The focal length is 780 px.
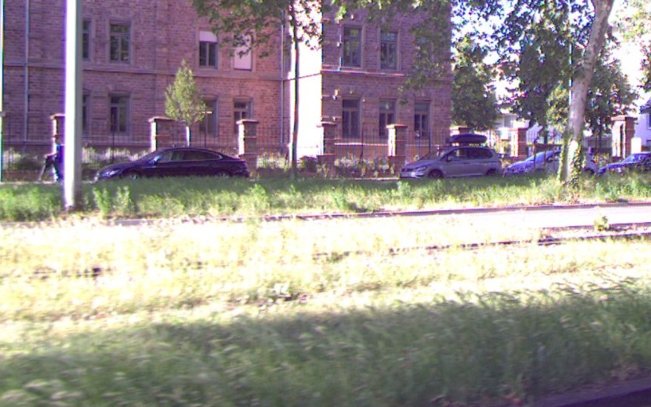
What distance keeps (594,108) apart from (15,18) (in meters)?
46.9

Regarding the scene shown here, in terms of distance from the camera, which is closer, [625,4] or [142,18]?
[625,4]

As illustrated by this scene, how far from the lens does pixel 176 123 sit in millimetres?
45098

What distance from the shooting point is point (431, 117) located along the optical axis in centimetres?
4550

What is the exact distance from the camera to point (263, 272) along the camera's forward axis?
7856 millimetres

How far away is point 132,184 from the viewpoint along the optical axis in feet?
64.4

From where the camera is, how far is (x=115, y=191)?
18.2m

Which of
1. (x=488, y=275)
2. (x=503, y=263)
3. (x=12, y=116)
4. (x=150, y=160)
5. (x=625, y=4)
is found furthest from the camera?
(x=12, y=116)

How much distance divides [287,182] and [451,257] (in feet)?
40.1

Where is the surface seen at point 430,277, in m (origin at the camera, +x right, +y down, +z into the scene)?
(1.04, 0.69, 7.63)

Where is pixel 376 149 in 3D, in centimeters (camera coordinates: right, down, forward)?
(257, -257, 3874)

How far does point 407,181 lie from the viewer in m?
22.2

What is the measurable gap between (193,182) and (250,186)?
5.15ft

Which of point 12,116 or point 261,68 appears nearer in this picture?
point 12,116

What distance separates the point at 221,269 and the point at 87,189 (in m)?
11.6

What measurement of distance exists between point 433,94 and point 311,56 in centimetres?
764

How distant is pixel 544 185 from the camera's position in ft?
73.8

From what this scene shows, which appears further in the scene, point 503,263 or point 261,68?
point 261,68

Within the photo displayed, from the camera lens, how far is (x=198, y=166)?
2457cm

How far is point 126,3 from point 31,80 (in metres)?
6.30

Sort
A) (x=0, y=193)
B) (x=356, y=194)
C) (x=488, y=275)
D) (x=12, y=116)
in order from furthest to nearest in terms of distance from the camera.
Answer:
(x=12, y=116)
(x=356, y=194)
(x=0, y=193)
(x=488, y=275)

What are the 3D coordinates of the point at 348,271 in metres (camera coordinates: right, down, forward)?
(0.25, 0.65, 7.92)

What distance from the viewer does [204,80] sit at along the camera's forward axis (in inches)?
1790
